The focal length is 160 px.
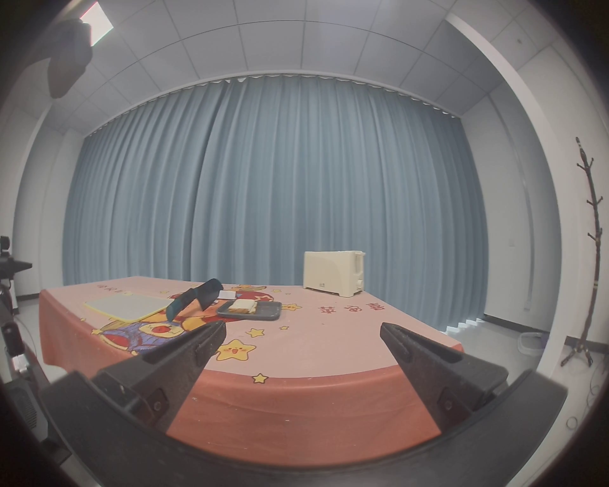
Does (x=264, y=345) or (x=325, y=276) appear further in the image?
(x=325, y=276)

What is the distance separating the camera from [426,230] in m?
1.297

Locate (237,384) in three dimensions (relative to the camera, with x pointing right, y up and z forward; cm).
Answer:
(-8.1, -17.1, 15.3)

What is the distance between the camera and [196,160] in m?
1.202

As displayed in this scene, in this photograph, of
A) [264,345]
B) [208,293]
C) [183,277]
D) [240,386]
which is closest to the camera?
[240,386]

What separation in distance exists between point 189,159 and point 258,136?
0.664 m

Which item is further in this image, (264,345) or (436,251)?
(436,251)

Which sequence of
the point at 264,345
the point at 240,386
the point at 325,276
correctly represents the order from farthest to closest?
the point at 325,276, the point at 264,345, the point at 240,386

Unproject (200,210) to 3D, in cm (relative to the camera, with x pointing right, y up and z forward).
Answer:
(-84.1, 26.8, 118.2)

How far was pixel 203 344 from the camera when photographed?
65mm

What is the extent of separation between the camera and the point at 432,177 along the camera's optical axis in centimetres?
131.1

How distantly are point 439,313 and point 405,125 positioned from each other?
77.36 inches

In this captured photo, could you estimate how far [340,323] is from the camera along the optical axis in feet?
1.108

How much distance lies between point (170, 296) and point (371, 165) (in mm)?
1594

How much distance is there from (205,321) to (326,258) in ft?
1.428

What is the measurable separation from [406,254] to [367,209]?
1.725ft

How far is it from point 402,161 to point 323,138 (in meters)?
0.767

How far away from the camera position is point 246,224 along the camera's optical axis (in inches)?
48.12

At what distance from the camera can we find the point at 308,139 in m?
1.273

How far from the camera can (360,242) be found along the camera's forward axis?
4.156 ft

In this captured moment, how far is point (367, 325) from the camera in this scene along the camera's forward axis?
1.037ft

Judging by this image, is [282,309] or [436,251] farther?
[436,251]

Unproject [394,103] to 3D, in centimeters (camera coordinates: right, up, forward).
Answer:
(100.3, 157.8, 134.9)
